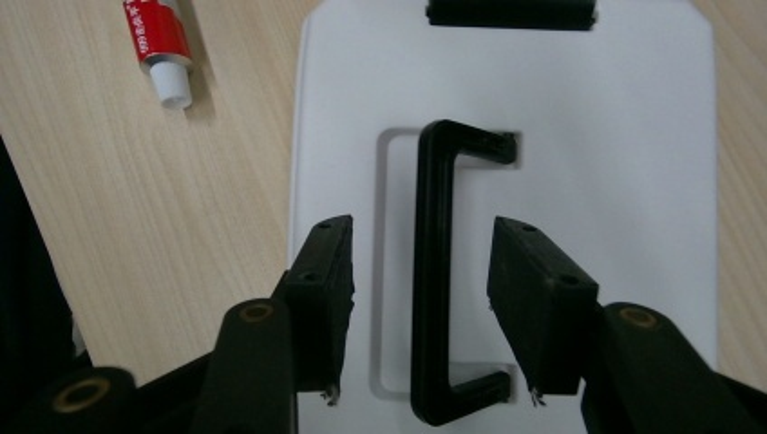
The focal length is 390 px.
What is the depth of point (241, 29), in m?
0.190
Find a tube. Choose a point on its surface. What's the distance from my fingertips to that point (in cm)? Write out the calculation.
Where the fingertips would meet: at (414, 239), depth ≈ 11.2 cm
Tube: at (154, 35), depth ≈ 17.1 cm
Ahead = object depth − fingertip depth = 17.1 − 11.2 = 5.9 cm
Right of the fingertips ≈ -10.9 cm
Down from the fingertips ≈ -8.6 cm
Distance = √(ahead² + right² + down²) = √(5.9² + (-10.9)² + (-8.6)²) = 15.1 cm
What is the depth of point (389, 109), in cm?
16.3
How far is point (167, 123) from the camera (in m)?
0.189
